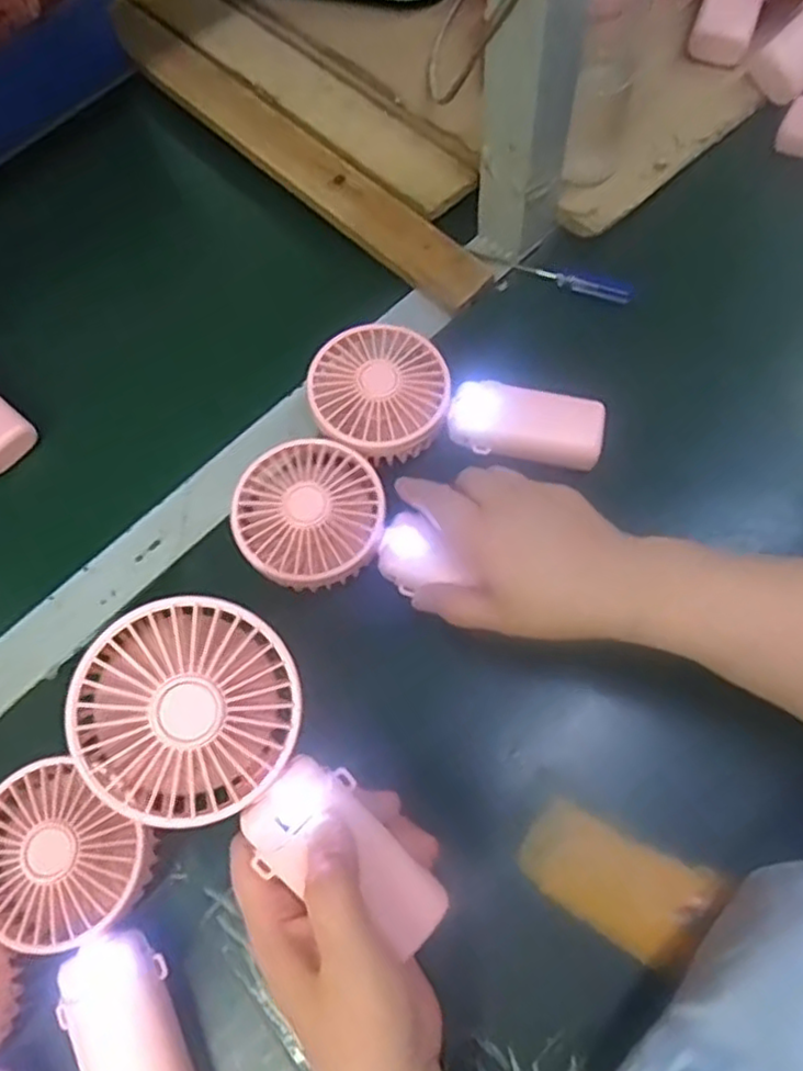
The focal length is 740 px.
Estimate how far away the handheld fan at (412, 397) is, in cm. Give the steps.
Edge pixels: (307, 393), (604, 407)
Physical size across the view ≈ 18.7 cm
Apparent size = sqrt((604 - 307)^2 + (407 - 393)^2) = 297 px
Depth = focal length * physical size / apparent size = 740 * 18.7 / 297 = 46.6 cm
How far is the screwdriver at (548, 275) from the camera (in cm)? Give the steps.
Edge pixels: (473, 255), (632, 291)
Physical size across the view ≈ 11.6 cm
Apparent size = sqrt((632 - 473)^2 + (291 - 255)^2) = 163 px
Depth = focal length * physical size / apparent size = 740 * 11.6 / 163 = 52.7 cm
